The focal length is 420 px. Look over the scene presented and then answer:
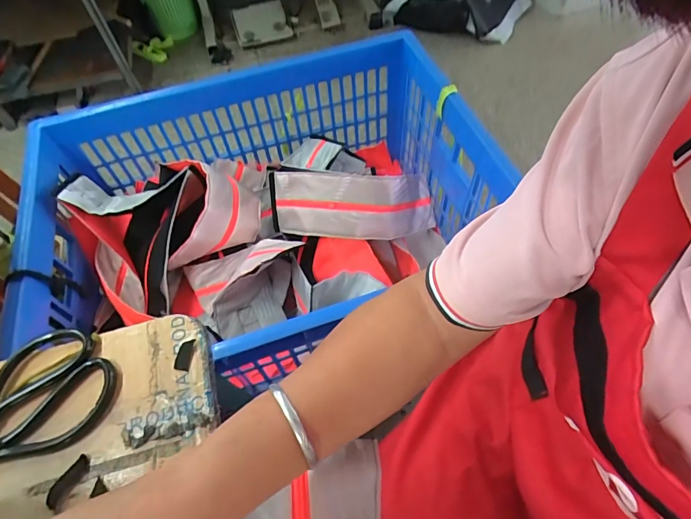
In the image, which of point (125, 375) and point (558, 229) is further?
point (125, 375)

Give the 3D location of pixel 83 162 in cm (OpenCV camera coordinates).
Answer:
(-56.8, -21.0, 91.3)

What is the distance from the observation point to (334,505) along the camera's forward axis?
30.0cm

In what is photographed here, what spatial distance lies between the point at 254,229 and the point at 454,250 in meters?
0.589

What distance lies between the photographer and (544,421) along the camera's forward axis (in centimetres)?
43.9

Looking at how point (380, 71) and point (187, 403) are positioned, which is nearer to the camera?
point (187, 403)

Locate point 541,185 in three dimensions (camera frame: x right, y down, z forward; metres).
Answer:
(0.124, -0.047, 0.265)

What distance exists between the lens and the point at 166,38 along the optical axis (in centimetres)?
207.4

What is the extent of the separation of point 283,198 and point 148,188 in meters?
0.284

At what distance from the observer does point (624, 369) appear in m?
0.242

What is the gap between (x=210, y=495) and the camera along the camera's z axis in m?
0.217

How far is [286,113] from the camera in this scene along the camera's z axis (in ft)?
3.532

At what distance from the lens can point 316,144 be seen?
1.000m

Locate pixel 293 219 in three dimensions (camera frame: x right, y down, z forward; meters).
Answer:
(-0.108, -0.083, 0.879)

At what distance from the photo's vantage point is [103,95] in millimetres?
1752

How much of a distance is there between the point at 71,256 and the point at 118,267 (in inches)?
3.20

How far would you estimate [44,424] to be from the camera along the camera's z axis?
1.142 ft

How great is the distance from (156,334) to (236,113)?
68.0 centimetres

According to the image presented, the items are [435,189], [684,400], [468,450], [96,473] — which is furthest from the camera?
[435,189]

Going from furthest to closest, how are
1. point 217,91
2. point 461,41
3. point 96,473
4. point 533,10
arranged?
1. point 533,10
2. point 461,41
3. point 217,91
4. point 96,473

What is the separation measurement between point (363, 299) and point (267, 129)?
583 millimetres

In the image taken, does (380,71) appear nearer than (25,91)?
Yes

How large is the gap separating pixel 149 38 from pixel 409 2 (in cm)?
136.2
